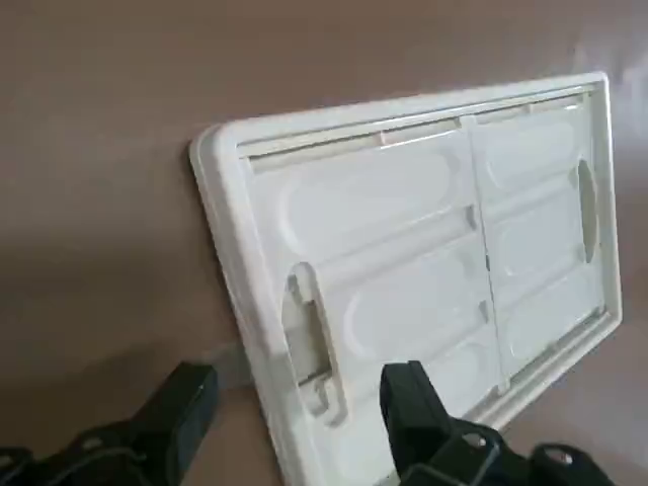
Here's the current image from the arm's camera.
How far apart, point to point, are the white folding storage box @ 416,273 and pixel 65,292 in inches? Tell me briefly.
Best guess: 8.7 inches.
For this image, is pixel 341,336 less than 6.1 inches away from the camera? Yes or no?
no
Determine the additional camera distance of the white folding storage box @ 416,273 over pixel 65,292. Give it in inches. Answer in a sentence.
Depth difference is 3.5 inches.
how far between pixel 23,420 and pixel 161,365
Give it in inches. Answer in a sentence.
It comes to 2.6 inches.
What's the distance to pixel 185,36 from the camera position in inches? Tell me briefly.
Somewhere near 8.7 inches.
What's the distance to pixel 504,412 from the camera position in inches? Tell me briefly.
Depth: 13.5 inches.
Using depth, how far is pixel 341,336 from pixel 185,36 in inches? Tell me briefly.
8.0 inches or so.
